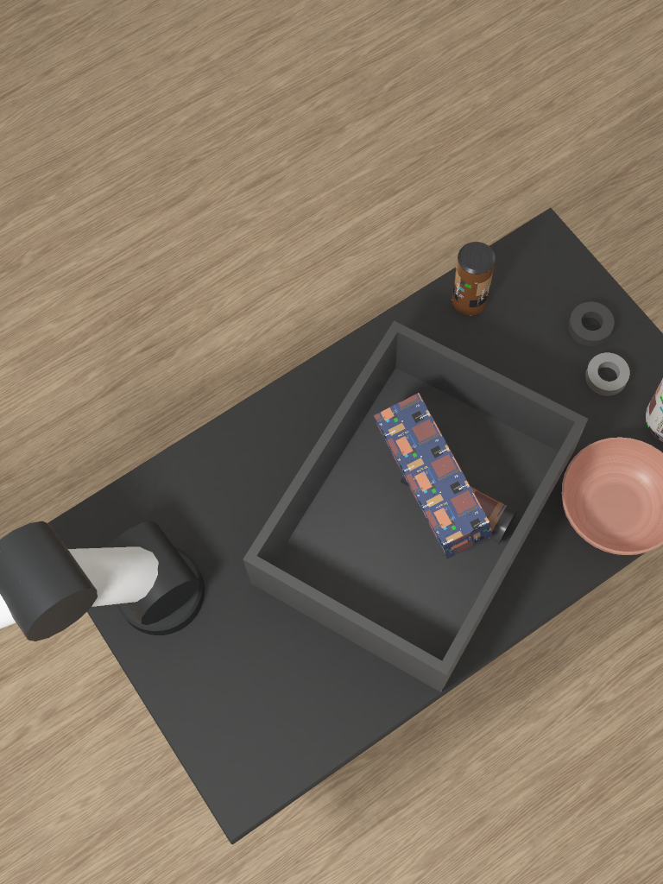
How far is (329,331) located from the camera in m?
2.59

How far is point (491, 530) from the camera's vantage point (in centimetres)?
166.4

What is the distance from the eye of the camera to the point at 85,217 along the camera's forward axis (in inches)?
106.97

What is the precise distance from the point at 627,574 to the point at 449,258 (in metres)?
0.78

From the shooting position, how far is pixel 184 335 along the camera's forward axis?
260.1cm

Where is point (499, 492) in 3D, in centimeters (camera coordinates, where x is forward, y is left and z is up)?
(172.8, -23.9, -7.2)

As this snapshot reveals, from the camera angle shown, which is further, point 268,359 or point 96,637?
point 268,359

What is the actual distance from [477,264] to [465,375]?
0.522 ft

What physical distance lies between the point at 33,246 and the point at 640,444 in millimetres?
1539

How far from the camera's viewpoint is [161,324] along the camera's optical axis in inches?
102.85

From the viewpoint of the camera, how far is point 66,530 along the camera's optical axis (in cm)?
172.9

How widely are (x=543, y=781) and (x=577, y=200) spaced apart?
1257mm

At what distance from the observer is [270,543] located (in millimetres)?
1621

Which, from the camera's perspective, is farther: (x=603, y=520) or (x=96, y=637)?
(x=96, y=637)

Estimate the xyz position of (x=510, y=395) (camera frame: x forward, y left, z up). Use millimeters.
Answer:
(1677, -247, 64)

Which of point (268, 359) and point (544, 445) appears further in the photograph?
point (268, 359)

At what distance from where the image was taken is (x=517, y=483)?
5.686 feet
